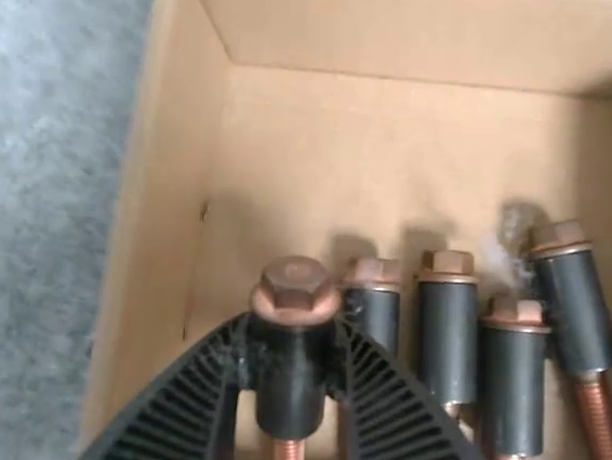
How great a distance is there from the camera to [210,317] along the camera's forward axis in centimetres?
16.3

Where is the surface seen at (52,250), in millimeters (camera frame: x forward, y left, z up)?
(174, 89, -7)

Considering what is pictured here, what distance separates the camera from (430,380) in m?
0.142

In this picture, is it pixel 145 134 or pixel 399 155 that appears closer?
pixel 145 134

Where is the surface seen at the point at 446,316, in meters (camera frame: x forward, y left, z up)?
(0.143, -0.042, -0.026)

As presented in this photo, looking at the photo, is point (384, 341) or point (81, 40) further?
point (81, 40)

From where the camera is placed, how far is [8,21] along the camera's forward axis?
193 millimetres

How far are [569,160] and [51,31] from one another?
7.69 inches

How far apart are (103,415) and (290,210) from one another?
84mm

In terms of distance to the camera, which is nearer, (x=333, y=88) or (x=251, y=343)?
(x=251, y=343)

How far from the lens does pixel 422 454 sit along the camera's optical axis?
0.271 feet

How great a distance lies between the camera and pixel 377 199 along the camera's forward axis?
0.168 metres

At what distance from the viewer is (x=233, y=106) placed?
0.581ft

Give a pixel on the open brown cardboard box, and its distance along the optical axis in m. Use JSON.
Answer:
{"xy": [145, 250], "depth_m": 0.130}

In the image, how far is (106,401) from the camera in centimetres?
11.8

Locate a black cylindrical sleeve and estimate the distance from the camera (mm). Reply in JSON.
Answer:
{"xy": [287, 384], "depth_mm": 110}

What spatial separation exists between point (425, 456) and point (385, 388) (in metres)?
0.017

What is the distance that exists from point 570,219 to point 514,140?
0.033m

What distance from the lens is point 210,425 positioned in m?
0.089
